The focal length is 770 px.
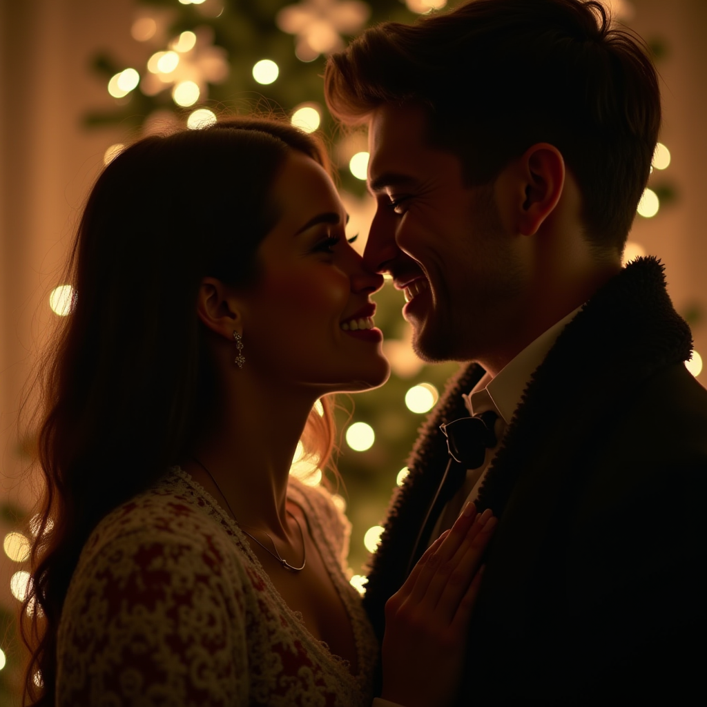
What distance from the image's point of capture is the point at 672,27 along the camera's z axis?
3.37m

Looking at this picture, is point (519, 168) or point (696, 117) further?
point (696, 117)

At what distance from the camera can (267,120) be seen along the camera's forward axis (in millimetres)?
1660

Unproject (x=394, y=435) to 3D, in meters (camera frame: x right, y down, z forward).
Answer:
(0.12, 0.24, 2.31)

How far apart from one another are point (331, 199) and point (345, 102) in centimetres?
30

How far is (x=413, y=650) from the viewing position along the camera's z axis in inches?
48.4

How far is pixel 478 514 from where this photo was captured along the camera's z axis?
1298mm

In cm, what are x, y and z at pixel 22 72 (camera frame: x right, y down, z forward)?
(-142, -120, 331)

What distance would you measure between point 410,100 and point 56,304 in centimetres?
90

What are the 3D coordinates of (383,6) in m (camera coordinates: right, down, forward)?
(0.09, -1.01, 2.25)

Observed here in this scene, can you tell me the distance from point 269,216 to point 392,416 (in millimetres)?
1008

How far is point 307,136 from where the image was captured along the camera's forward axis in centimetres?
166

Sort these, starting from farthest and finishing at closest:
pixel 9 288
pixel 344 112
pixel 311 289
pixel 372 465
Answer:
pixel 9 288, pixel 372 465, pixel 344 112, pixel 311 289

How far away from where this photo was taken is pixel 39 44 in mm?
3332

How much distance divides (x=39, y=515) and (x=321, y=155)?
0.94 metres

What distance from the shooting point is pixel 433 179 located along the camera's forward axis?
61.9 inches

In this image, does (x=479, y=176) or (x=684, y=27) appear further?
(x=684, y=27)

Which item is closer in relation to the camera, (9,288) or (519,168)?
(519,168)

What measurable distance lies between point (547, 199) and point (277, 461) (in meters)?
0.73

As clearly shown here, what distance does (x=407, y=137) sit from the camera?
63.4 inches

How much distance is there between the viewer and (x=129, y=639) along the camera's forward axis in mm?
1020

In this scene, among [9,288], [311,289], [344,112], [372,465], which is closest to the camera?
[311,289]

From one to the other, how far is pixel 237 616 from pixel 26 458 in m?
1.27
